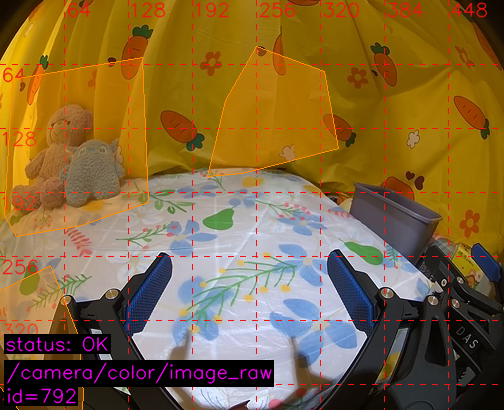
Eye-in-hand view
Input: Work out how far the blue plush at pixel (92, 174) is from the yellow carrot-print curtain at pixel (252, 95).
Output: About 478 mm.
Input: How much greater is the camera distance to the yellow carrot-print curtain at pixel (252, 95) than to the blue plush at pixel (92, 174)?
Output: About 111 mm.
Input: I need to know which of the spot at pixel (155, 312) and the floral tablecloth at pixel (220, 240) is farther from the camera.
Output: The floral tablecloth at pixel (220, 240).
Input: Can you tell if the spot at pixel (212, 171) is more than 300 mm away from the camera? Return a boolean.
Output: True
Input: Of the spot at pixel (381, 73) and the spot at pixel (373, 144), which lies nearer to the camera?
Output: The spot at pixel (381, 73).
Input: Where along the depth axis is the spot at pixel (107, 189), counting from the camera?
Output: About 388 mm.
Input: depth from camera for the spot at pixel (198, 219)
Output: About 374 mm.
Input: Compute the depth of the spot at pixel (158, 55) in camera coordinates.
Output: About 349 mm.
